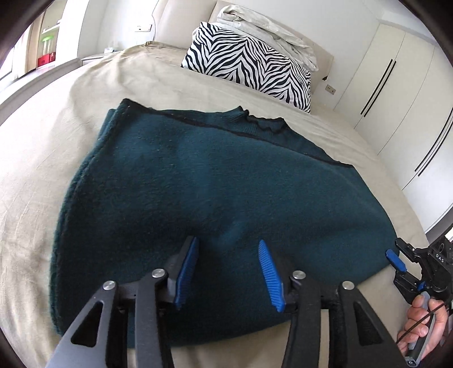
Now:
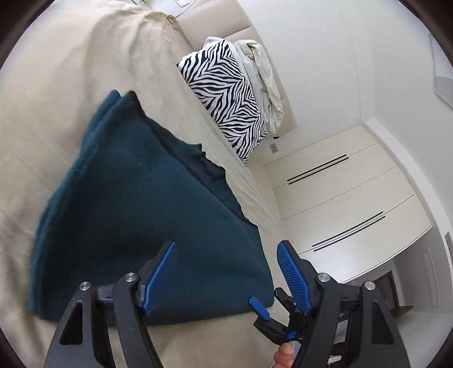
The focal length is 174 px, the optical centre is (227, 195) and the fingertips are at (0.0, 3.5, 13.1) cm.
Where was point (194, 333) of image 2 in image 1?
[282, 338]
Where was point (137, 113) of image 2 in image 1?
[140, 111]
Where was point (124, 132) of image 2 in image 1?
[130, 132]
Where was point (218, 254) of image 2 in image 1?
[309, 210]
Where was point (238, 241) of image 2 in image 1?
[335, 187]
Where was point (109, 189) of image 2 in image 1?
[121, 186]
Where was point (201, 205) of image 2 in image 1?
[264, 161]
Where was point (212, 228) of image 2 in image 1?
[290, 181]
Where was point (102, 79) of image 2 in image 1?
[99, 112]
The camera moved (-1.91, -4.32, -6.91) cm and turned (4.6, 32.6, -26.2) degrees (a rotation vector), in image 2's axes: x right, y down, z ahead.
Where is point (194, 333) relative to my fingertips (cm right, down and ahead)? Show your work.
Same point in image 1: (282, 338)
Lens distortion: too large to triangulate
Depth by eye: about 15.3 cm
Right of the camera: about -3.8 cm
Down from the camera: about 16.1 cm
Offset = (right, down, depth) - fingertips = (-3.8, 16.1, 15.3) - (0.0, 3.5, 13.1) = (-3.8, 12.6, 2.2) cm
Is that point where the fingertips would close? no
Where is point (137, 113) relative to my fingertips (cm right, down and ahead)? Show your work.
Same point in image 1: (140, 111)
Lens distortion: too large to triangulate
Depth by eye: about 18.7 cm
Right of the camera: about -11.7 cm
Down from the camera: about -10.8 cm
Offset = (right, down, depth) - fingertips = (-11.7, -10.8, 18.7) - (0.0, 3.5, 13.1) = (-11.7, -14.3, 5.6) cm
Is that point where the fingertips would close? no
